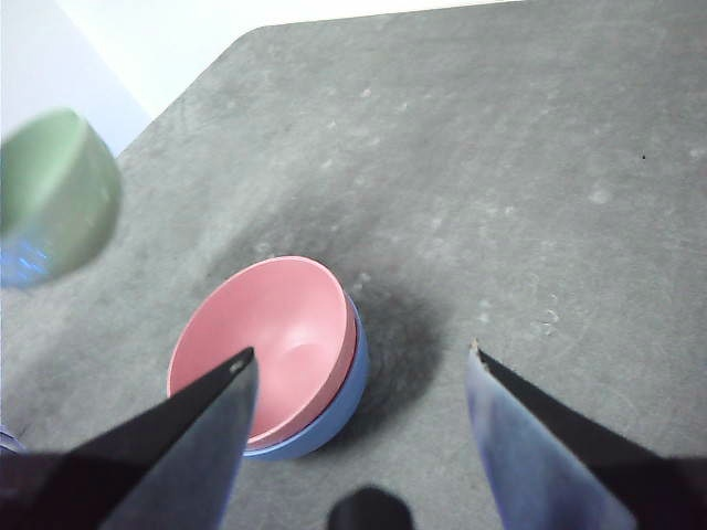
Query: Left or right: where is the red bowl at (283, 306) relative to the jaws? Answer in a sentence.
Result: The red bowl at (283, 306) is positioned to the gripper's left.
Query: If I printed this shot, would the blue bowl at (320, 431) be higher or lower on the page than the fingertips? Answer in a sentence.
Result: The blue bowl at (320, 431) is lower in the shot.
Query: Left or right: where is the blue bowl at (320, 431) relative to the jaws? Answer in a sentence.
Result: The blue bowl at (320, 431) is positioned to the gripper's left.
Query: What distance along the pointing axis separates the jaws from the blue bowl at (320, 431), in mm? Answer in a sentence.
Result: The blue bowl at (320, 431) lies ahead of the gripper tips, along the gripper axis, by 155 mm.
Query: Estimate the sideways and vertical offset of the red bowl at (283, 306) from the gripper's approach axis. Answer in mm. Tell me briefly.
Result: It's 67 mm to the left and 116 mm down.
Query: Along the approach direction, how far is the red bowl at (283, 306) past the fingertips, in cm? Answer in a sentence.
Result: The approach-axis offset between the TCP and the red bowl at (283, 306) is 26.8 cm.
